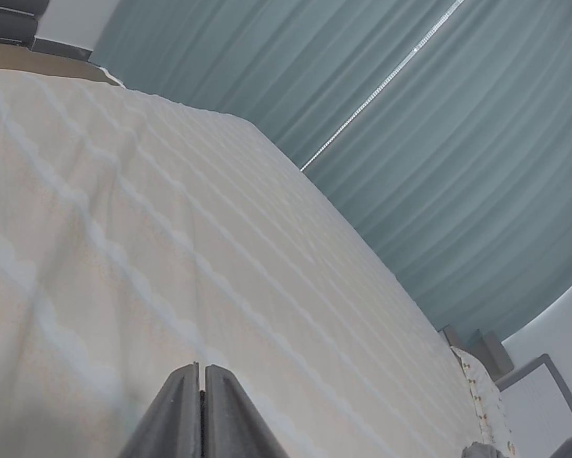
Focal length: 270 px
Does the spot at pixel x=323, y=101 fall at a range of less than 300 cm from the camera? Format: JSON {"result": true}
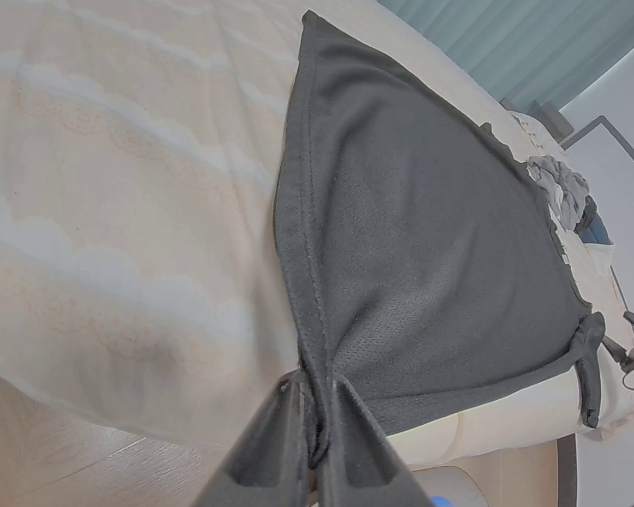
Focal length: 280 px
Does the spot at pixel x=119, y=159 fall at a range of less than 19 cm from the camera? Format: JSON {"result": true}
